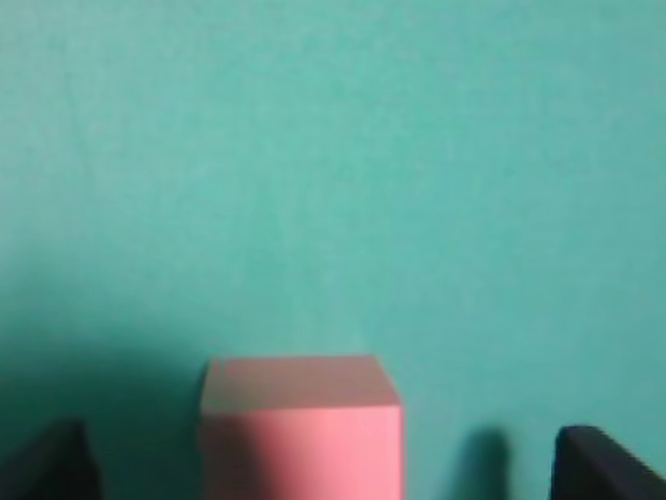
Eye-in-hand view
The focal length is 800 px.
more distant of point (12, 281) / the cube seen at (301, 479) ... point (12, 281)
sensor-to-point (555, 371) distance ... 0.154 m
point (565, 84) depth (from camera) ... 0.148 m
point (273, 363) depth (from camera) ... 0.143 m
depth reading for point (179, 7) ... 0.140 m
